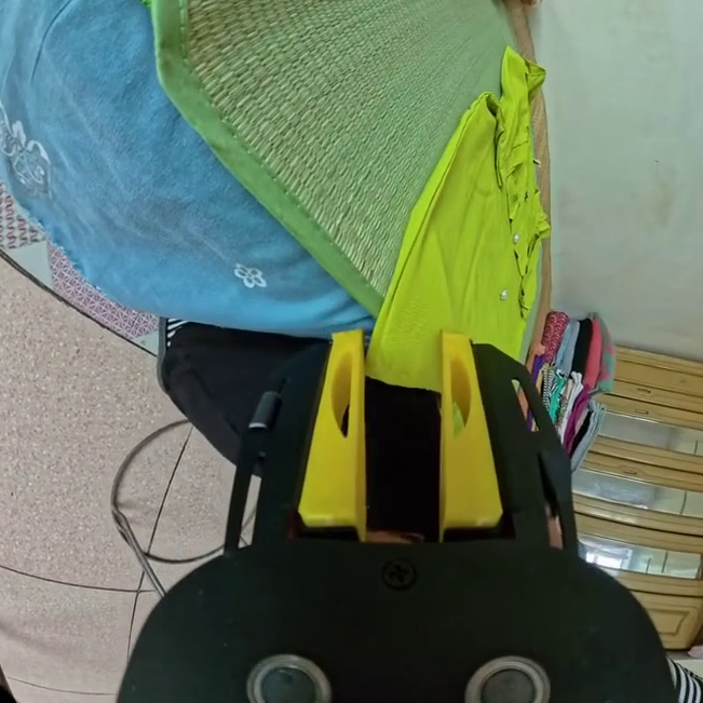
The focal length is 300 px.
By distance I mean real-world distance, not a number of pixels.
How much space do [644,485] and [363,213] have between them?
9.044 ft

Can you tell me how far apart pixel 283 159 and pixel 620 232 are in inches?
75.98

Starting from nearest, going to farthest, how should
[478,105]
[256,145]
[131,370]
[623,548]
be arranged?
[256,145]
[478,105]
[131,370]
[623,548]

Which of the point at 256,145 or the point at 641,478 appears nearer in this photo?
the point at 256,145

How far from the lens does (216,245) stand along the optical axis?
22.0 cm

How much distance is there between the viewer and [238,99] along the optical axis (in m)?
0.13

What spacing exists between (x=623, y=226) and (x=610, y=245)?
17.6 centimetres

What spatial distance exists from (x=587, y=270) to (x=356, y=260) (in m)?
2.10

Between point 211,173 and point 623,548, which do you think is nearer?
point 211,173

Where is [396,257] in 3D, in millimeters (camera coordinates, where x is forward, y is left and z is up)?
(280, -42, 91)

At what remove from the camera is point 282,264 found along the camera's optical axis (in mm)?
236

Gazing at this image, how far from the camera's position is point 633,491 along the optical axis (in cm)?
149.5

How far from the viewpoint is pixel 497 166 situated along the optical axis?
46.4cm

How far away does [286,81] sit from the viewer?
0.470ft

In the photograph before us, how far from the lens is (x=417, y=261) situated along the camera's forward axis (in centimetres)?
28.4

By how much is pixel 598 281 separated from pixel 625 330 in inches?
25.48

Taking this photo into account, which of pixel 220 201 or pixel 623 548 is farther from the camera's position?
pixel 623 548

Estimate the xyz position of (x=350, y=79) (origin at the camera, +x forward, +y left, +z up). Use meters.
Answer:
(0.181, 0.011, 0.213)

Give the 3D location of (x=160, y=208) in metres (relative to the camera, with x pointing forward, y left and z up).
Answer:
(0.180, 0.140, 0.098)

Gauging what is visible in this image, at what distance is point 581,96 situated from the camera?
735 millimetres

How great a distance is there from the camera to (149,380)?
0.81 meters

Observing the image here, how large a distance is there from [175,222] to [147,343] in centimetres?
75.1

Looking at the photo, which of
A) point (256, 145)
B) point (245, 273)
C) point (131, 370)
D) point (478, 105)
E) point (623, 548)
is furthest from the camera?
point (623, 548)
